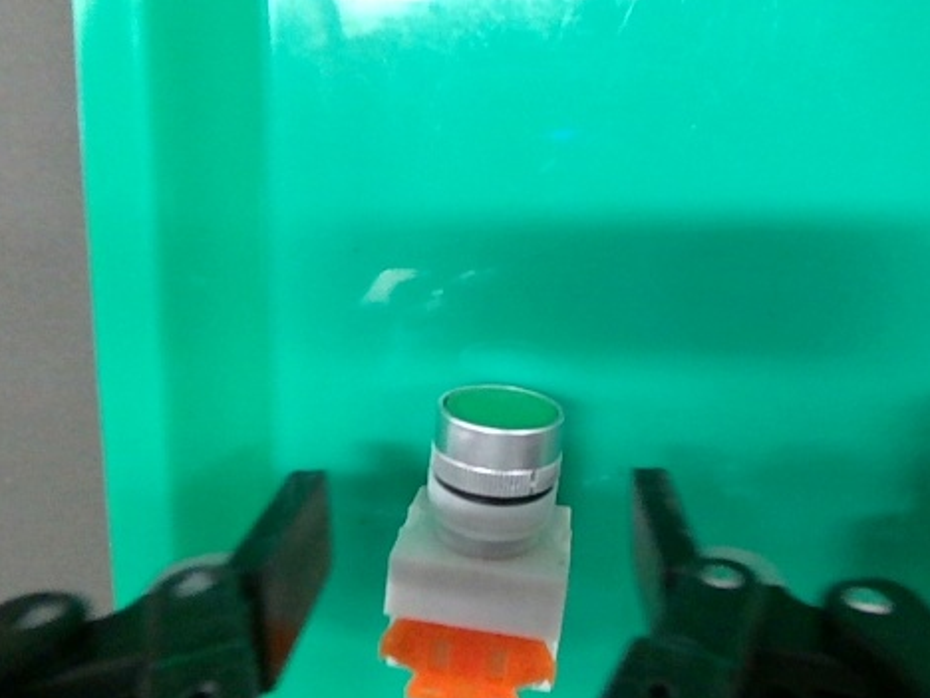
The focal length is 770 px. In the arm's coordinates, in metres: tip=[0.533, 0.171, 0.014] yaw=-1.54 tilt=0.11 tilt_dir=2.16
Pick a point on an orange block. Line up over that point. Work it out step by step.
Orange block: pixel (483, 529)
Where the gripper would land: (480, 538)
Error right in the picture ≈ 0.002 m
Error up in the picture ≈ 0.005 m
Picture right, in the arm's axes = (cos(yaw), sin(yaw)) = (cos(-1.54), sin(-1.54)) = (0.031, -1.000)
Picture up, in the arm's axes = (-sin(yaw), cos(yaw)) = (1.000, 0.031)
Move = error right × picture right + error up × picture up = 0.002 × (0.031, -1.000) + 0.005 × (1.000, 0.031) = (0.005, -0.002) m
New position = tip + move = (0.533, 0.171) + (0.005, -0.002) = (0.538, 0.169) m
Length of the move = √(0.005² + (-0.002)²) = 0.005 m
Lined up before the move (within 0.02 m)? 0.005 < 0.02, so yes
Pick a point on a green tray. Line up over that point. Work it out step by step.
Green tray: pixel (185, 160)
Where the gripper would land: (480, 538)
Error right in the picture ≈ -0.061 m
Error up in the picture ≈ 0.081 m
Picture right, in the arm's axes = (cos(yaw), sin(yaw)) = (cos(-1.54), sin(-1.54)) = (0.031, -1.000)
Picture up, in the arm's axes = (-sin(yaw), cos(yaw)) = (1.000, 0.031)
Move = error right × picture right + error up × picture up = -0.061 × (0.031, -1.000) + 0.081 × (1.000, 0.031) = (0.079, 0.064) m
New position = tip + move = (0.533, 0.171) + (0.079, 0.064) = (0.612, 0.235) m
Length of the move = √(0.079² + 0.064²) = 0.102 m
Lined up before the move (within 0.02 m)? 0.102 ≥ 0.02, so no
